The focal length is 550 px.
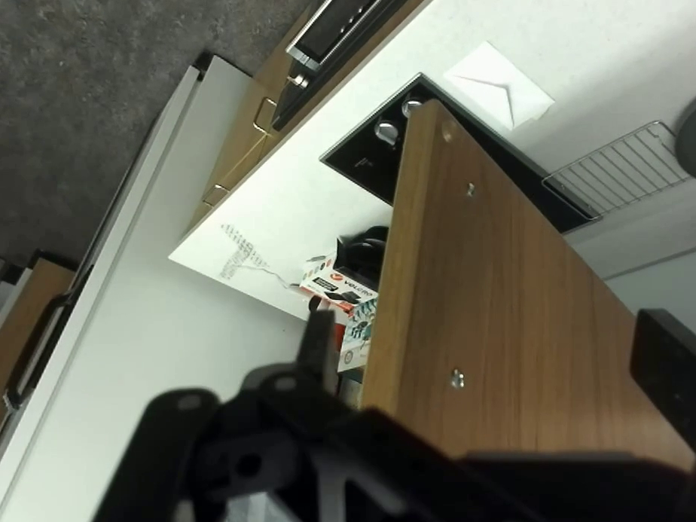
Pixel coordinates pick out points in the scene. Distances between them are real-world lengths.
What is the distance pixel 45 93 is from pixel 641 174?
2624mm

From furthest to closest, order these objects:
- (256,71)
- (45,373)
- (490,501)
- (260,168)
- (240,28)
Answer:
(256,71) > (240,28) > (45,373) > (260,168) > (490,501)

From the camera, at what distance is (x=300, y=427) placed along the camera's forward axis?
0.332 ft

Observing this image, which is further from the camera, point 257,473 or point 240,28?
point 240,28

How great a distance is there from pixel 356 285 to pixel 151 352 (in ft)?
2.144

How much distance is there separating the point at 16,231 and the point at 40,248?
0.699ft

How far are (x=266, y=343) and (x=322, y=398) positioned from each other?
1.702 m

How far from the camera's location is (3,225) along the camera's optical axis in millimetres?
3913

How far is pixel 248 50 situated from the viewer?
214.3 cm

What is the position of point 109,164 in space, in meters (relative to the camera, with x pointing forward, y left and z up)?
(3.014, 1.270, 0.516)

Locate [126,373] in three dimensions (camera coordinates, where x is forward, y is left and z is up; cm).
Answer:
(156.8, 61.5, -31.2)

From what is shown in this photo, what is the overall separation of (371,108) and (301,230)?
1.508 feet

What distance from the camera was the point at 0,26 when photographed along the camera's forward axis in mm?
2335

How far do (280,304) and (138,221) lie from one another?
1.654ft

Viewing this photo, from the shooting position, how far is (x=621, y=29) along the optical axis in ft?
2.481

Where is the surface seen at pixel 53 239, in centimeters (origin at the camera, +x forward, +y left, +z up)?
(395.2, 204.9, 14.7)

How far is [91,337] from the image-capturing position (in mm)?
1558

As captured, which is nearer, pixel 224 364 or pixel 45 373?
pixel 45 373

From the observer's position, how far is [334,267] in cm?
136.3

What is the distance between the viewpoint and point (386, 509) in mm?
81

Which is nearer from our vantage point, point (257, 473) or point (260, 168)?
point (257, 473)

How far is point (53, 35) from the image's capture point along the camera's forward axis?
2.309m

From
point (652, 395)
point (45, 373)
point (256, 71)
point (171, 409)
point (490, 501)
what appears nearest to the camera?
point (490, 501)
